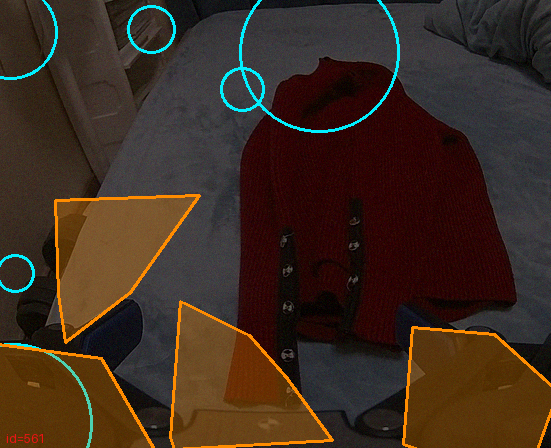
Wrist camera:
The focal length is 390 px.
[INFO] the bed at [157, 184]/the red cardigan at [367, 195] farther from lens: bed
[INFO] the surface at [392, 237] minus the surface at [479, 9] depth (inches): -17.6
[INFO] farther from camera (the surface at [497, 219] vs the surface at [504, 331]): surface at [497, 219]
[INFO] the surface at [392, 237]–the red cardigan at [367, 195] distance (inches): 2.9
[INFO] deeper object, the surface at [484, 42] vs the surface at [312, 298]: surface at [484, 42]
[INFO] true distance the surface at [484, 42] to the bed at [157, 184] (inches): 36.9
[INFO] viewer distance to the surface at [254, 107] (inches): 30.7
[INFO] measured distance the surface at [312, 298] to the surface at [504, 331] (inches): 8.7
